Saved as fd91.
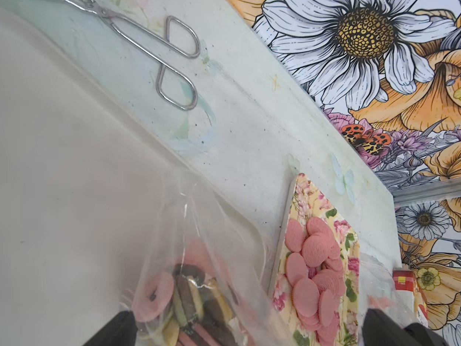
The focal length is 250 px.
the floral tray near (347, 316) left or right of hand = right
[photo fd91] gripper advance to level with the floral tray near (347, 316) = 21 cm
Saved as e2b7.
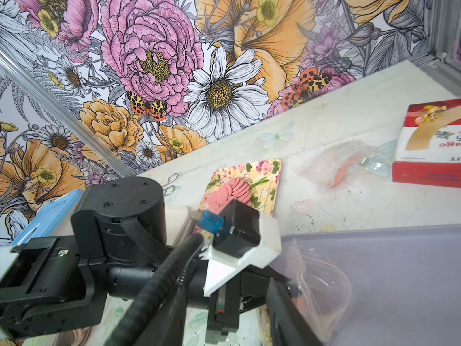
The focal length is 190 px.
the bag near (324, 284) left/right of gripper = right
